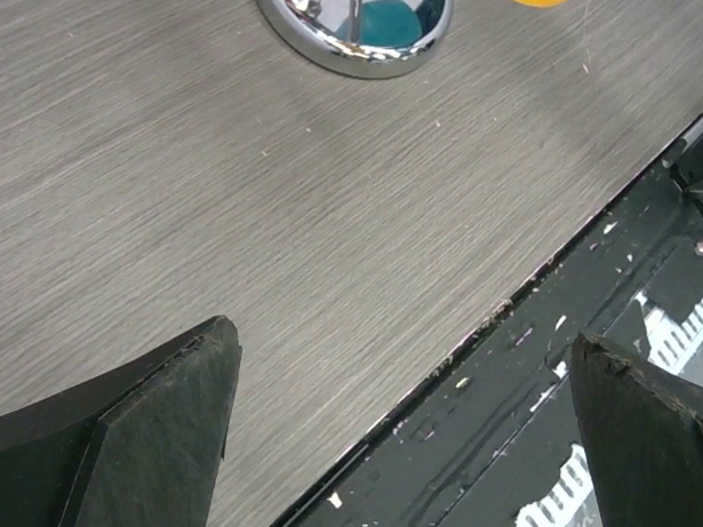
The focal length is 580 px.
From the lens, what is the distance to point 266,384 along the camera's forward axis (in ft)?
1.114

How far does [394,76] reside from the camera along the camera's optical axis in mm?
414

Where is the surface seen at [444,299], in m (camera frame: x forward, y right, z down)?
(0.383, 0.063, 0.024)

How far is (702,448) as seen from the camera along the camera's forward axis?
7.6 centimetres

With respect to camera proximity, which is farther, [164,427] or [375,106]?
[375,106]

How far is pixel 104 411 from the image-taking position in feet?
0.298

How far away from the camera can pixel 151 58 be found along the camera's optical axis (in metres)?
0.370

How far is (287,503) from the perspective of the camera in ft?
1.072

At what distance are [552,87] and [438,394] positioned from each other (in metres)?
0.268

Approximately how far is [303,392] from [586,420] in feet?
0.769

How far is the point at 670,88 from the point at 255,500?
18.98 inches

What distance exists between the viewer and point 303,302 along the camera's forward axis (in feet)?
1.173

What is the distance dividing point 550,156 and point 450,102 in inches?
3.57

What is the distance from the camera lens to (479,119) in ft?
1.400

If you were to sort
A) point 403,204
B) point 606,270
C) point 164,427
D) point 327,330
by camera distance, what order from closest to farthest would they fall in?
1. point 164,427
2. point 327,330
3. point 403,204
4. point 606,270

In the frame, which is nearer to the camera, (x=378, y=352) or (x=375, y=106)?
(x=378, y=352)

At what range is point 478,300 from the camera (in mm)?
390

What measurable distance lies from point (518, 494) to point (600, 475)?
26.8 centimetres

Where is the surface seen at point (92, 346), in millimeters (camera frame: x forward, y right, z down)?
(322, -136, 44)

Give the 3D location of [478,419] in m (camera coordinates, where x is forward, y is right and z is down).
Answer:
(0.368, 0.083, 0.102)

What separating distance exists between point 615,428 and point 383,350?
0.256 meters

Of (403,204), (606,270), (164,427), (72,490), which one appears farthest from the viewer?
(606,270)

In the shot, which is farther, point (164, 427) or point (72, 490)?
point (164, 427)
